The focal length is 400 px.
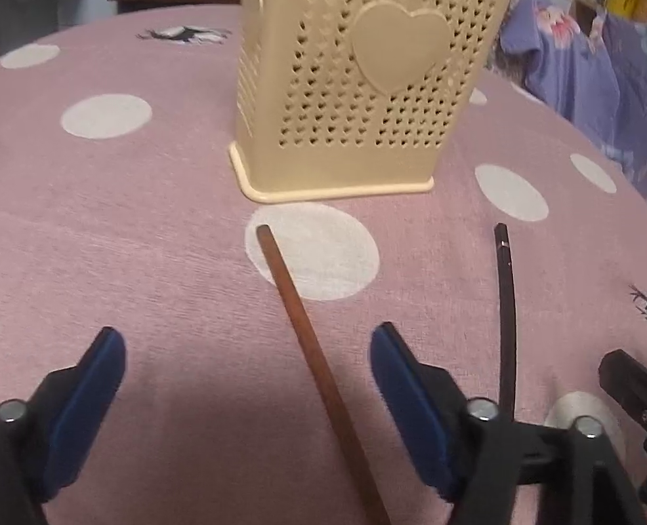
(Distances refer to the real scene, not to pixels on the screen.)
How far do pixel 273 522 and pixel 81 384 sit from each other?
0.09 metres

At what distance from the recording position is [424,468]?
7.7cm

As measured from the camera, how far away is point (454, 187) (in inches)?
10.86

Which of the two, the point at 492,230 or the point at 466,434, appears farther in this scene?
the point at 492,230

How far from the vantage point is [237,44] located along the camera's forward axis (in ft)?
1.26

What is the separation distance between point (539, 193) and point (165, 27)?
1.455ft

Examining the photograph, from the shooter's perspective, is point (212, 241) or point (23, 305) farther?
point (212, 241)

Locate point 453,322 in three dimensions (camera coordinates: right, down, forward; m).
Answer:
(0.066, 0.031, 0.195)

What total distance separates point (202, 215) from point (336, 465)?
0.459ft

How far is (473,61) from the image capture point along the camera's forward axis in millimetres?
193

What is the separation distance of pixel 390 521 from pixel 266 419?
0.06 m

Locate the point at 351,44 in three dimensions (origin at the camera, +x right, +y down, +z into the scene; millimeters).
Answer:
(16, -97, 163)

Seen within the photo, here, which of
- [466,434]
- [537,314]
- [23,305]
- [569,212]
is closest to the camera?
[466,434]

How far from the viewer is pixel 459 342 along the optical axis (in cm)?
18.7

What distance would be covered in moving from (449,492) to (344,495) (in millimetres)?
76

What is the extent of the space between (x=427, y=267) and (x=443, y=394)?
137 millimetres

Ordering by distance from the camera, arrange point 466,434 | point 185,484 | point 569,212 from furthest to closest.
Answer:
point 569,212, point 185,484, point 466,434

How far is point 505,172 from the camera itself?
1.027 ft

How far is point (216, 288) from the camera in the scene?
0.18 meters

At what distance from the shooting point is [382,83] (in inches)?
7.29

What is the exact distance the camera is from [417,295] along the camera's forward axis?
201mm

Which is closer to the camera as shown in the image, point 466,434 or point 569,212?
point 466,434

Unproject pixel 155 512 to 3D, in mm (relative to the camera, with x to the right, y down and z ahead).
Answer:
(-52, 88, 109)
